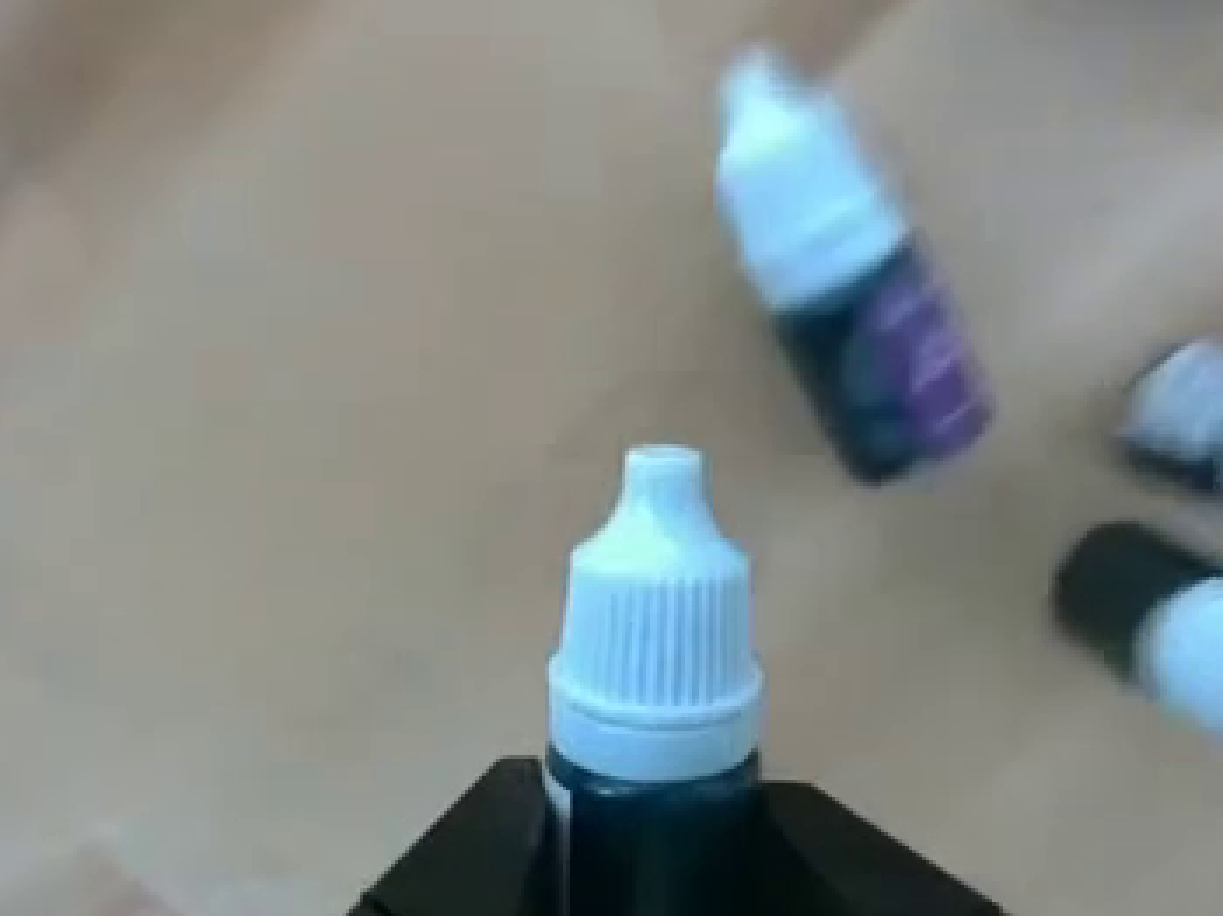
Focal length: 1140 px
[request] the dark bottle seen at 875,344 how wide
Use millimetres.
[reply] 17 mm
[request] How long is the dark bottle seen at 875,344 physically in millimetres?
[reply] 48 mm
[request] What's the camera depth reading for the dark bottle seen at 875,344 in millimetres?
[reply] 124 mm
